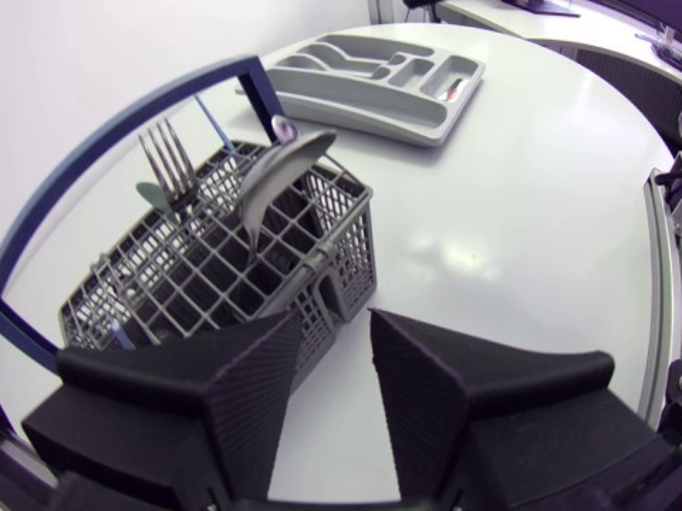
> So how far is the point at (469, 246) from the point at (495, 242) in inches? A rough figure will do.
1
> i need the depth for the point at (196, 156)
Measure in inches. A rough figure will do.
19
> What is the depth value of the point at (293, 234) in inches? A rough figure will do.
7
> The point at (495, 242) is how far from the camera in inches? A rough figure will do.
12
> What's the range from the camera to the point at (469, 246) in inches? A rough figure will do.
12
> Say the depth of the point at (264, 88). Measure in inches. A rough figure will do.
7
